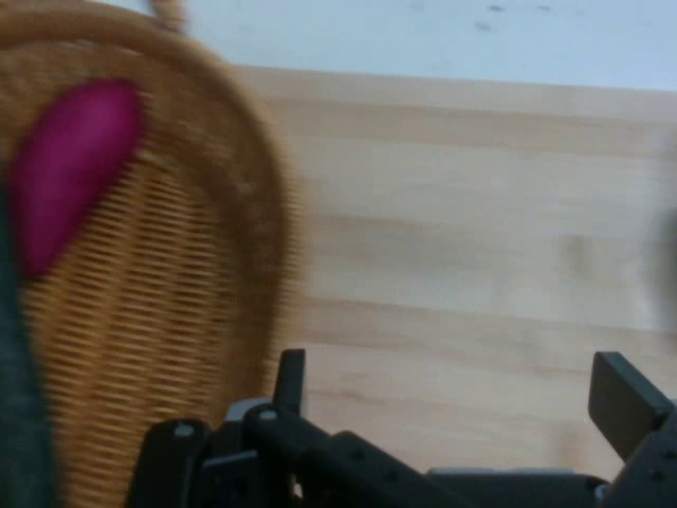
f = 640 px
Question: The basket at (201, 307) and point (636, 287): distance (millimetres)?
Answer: 223 millimetres

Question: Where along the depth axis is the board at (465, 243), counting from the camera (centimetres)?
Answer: 34.3 centimetres

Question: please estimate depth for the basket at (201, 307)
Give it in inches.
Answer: 13.1 inches

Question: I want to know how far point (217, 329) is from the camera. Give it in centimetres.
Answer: 32.7 centimetres

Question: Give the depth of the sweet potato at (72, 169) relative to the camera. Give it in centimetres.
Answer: 32.2 centimetres

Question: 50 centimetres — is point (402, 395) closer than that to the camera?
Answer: yes

